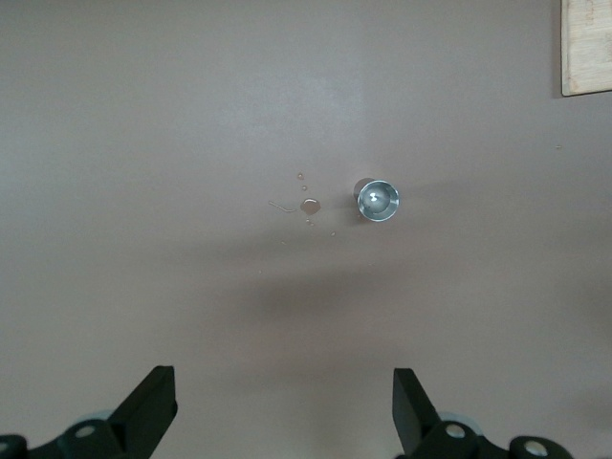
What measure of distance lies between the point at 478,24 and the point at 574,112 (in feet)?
0.613

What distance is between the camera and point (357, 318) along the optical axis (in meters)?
0.583

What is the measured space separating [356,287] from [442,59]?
1.139 ft

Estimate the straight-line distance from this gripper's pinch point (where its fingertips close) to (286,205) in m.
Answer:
0.394

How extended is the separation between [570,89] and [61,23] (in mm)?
698

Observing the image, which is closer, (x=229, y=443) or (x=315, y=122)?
(x=315, y=122)

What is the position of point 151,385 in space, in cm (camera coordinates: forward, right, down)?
(13.3, -5.7, 5.5)

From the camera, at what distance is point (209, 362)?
59.5 cm

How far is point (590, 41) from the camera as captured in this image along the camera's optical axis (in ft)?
1.602

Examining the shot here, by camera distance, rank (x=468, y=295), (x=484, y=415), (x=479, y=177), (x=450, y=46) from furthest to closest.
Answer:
(x=484, y=415) > (x=468, y=295) > (x=479, y=177) > (x=450, y=46)

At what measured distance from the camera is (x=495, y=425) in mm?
629

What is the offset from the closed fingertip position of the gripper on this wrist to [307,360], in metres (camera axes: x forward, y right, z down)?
(0.433, 0.007, 0.142)

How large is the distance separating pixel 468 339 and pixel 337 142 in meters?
0.377

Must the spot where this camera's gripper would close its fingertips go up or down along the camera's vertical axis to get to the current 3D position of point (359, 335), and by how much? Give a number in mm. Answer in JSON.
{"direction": "down", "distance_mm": 100}

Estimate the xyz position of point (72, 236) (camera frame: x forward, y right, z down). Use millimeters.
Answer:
(549, -354, 5)

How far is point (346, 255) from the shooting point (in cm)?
56.2

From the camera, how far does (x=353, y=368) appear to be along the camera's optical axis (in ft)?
1.974

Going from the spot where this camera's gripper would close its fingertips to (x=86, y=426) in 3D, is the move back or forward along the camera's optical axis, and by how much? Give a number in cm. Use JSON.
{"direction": "back", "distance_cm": 6.2}

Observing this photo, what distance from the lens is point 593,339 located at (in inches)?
23.58

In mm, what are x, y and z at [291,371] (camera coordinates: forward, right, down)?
(601, -30, 224)

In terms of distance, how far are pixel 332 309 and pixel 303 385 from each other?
0.465ft

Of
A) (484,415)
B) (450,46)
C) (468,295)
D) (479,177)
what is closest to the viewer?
(450,46)

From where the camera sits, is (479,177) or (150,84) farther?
(479,177)

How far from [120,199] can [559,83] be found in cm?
64.7

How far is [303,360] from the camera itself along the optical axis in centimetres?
59.7

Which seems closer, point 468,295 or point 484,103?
point 484,103

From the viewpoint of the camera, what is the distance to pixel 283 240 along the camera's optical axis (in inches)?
21.85
